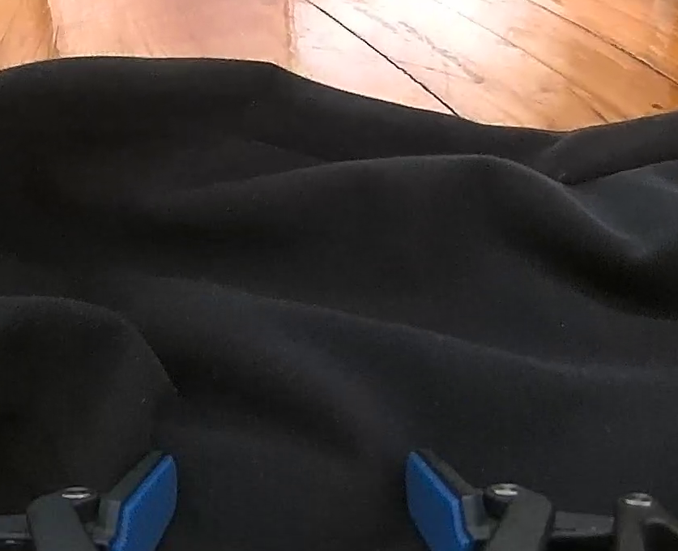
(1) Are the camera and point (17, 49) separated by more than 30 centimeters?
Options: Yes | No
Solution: Yes
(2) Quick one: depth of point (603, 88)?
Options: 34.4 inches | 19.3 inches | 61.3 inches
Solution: 19.3 inches
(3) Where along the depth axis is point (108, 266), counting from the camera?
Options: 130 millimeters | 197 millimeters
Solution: 197 millimeters
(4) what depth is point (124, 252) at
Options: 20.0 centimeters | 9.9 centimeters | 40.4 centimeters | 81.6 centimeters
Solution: 20.0 centimeters
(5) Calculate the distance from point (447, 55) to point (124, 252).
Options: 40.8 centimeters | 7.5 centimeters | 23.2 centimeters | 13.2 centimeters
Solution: 40.8 centimeters
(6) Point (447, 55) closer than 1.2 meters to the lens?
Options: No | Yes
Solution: Yes
